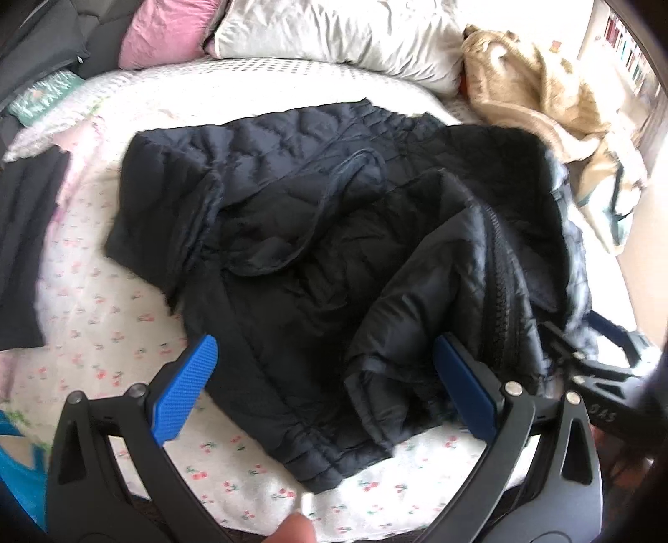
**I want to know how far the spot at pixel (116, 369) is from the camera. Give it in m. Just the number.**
0.179

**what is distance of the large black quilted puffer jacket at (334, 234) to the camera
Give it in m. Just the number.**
0.236

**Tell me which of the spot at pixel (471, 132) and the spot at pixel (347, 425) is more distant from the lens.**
spot at pixel (471, 132)

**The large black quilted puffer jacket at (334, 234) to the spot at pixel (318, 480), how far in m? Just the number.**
0.226

